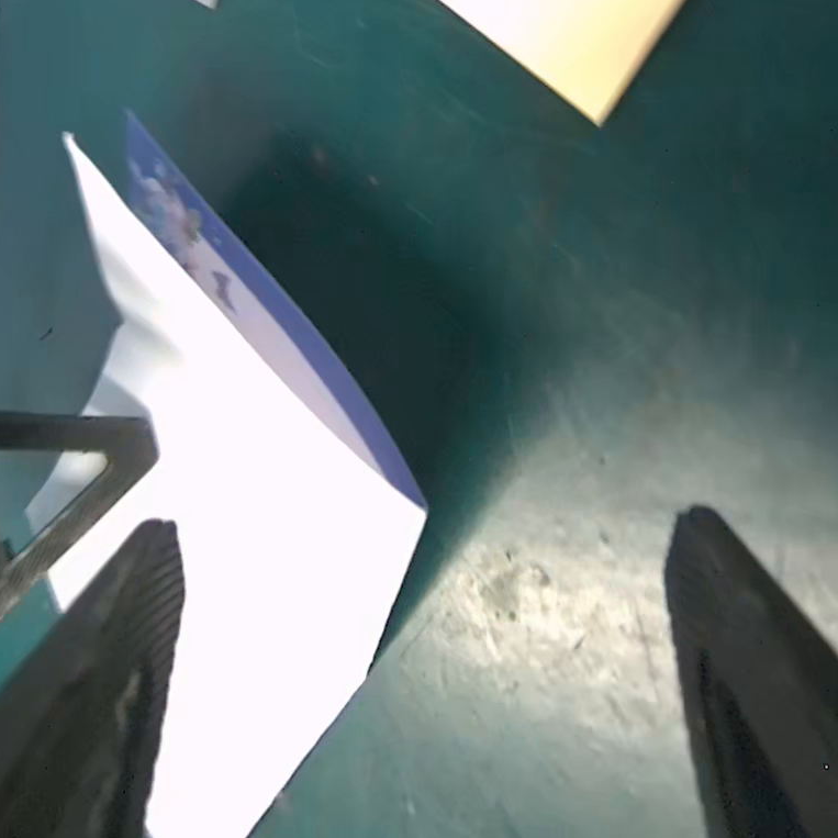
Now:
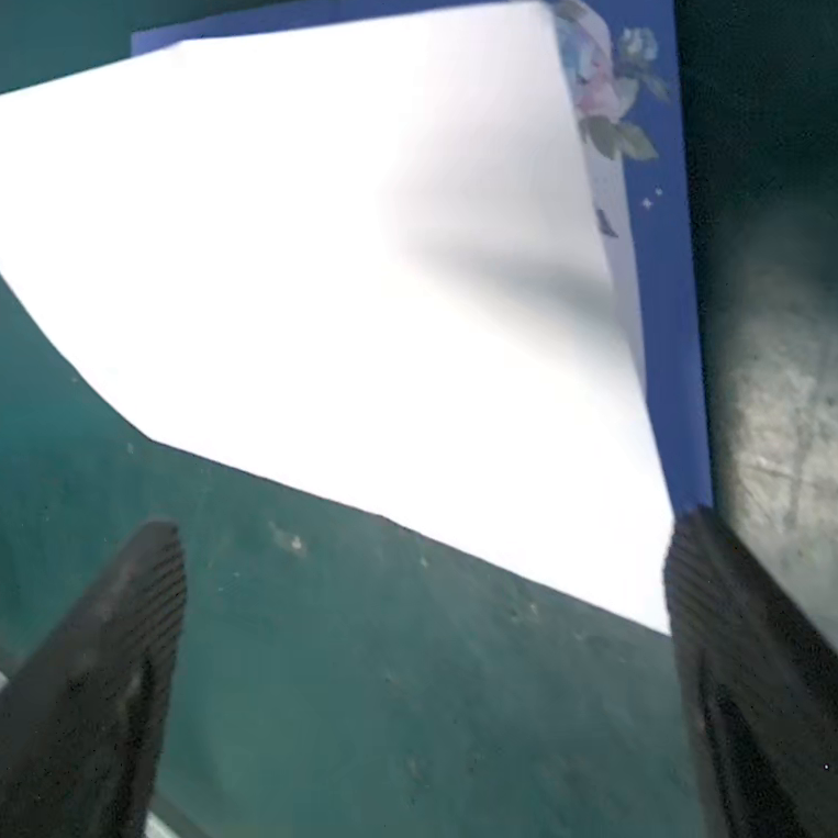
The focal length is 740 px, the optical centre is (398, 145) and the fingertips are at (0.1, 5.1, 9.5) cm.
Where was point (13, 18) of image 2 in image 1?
[10, 229]
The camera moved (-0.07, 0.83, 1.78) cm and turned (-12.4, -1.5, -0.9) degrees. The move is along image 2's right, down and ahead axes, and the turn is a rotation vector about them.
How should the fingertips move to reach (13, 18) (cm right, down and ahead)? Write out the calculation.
Same point in image 1: (10, 229)
Lens distortion: small, but non-square pixels can throw off triangulation
Estimated depth ≈ 26.9 cm
Right of the camera ≈ -14.0 cm
Down from the camera ≈ -4.3 cm
Offset = (right, down, depth) - fingertips = (-14.0, -4.3, 26.9) - (0.1, 5.1, 9.5) = (-14.1, -9.4, 17.4) cm
Would the fingertips close on that exact spot? no
